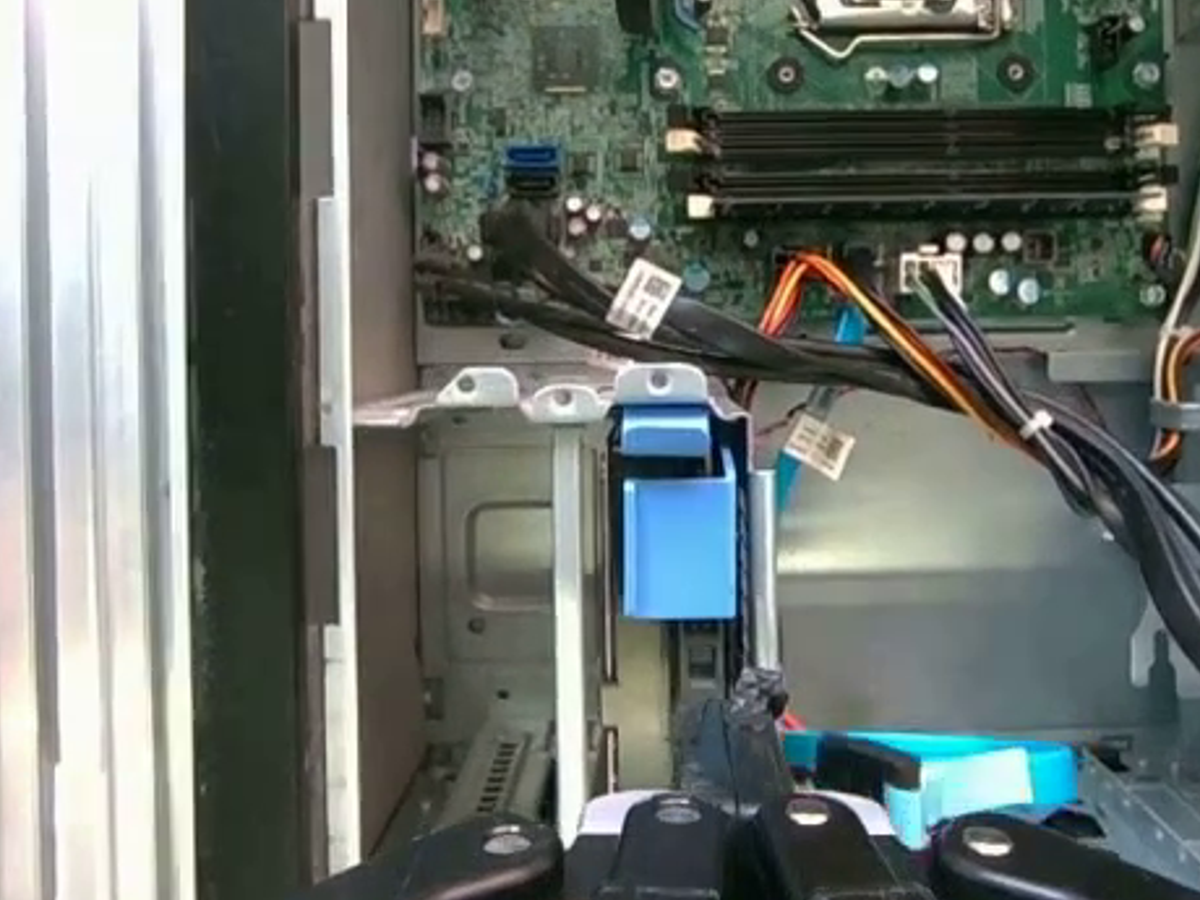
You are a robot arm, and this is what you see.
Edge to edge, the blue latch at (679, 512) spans 2cm.
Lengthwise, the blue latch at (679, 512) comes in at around 4cm.
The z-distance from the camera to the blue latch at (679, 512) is 19cm.
